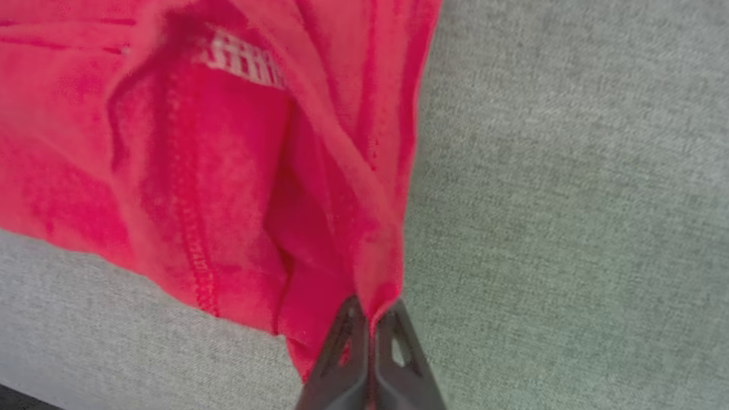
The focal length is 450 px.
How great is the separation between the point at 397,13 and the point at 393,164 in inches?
1.41

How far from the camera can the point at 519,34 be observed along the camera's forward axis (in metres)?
0.12

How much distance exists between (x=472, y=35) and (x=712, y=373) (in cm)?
11.2

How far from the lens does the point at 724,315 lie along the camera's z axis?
0.374 feet

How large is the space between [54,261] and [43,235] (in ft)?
0.04

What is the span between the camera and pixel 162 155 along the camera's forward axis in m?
0.12

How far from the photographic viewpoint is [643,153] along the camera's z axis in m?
0.12

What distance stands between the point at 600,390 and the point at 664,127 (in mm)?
73

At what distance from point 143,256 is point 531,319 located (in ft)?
0.37

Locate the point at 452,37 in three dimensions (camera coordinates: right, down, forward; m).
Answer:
(0.023, -0.043, 0.122)

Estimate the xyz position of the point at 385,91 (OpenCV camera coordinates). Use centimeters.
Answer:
(0.5, -2.8, 11.5)

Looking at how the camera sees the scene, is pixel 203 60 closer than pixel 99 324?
Yes

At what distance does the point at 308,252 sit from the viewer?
4.94 inches

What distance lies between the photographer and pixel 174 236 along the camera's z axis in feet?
0.41

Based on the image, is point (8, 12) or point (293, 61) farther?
point (8, 12)

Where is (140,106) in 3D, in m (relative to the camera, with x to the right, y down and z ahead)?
(-0.058, -0.025, 0.121)

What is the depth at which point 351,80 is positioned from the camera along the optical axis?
115mm

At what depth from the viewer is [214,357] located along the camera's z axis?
14.6 centimetres

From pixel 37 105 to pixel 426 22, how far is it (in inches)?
4.37

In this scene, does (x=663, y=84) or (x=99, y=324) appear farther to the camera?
(x=99, y=324)
